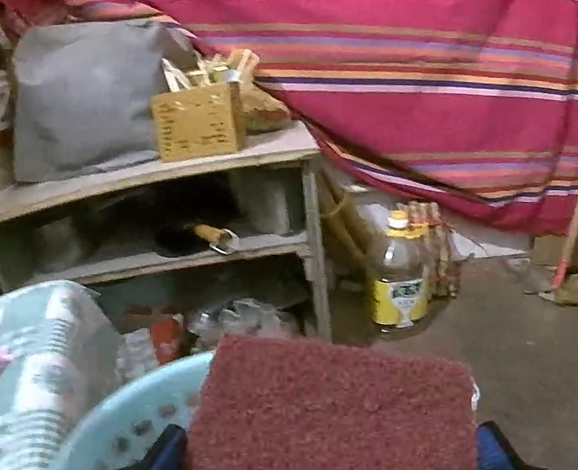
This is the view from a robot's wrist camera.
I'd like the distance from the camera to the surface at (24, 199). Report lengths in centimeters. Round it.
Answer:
around 77 cm
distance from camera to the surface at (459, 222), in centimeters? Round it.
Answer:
around 130 cm
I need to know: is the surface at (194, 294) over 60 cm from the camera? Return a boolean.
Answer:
true
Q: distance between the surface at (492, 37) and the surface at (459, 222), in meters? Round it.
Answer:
around 0.62 m
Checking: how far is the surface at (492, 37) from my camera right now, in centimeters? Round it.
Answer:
around 97 cm
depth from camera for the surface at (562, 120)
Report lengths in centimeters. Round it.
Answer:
around 108 cm
